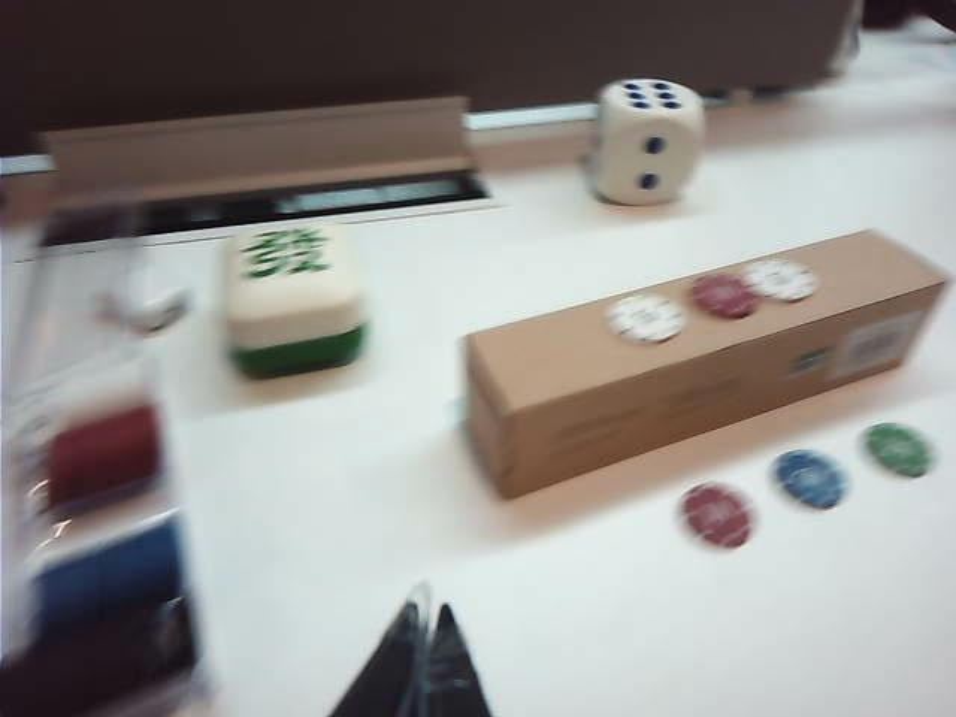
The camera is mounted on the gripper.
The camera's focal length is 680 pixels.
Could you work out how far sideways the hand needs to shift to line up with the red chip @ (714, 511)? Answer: right: 12.6 cm
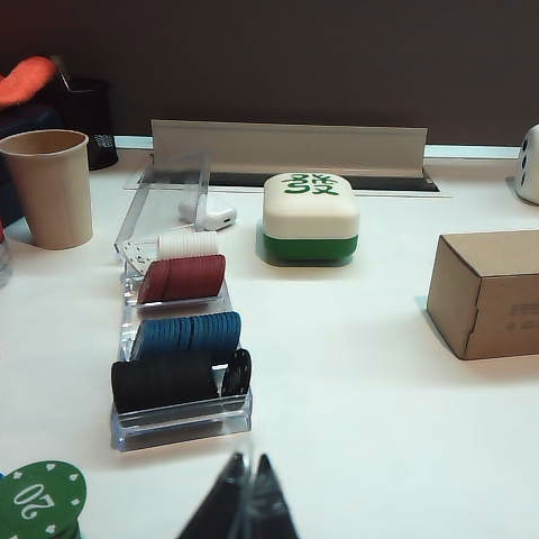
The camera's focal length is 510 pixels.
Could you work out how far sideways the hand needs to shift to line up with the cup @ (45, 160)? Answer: left: 20.2 cm
